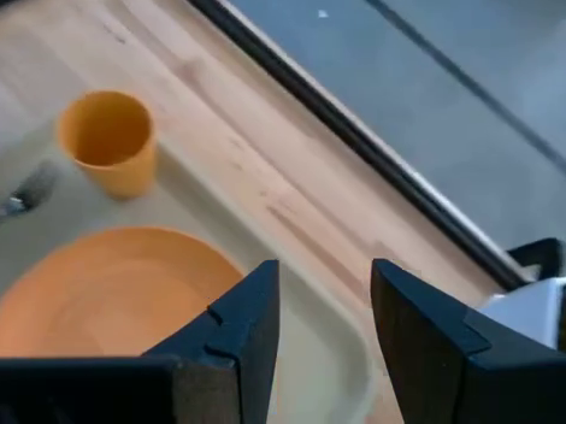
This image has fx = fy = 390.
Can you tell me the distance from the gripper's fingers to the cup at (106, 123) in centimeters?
33.8
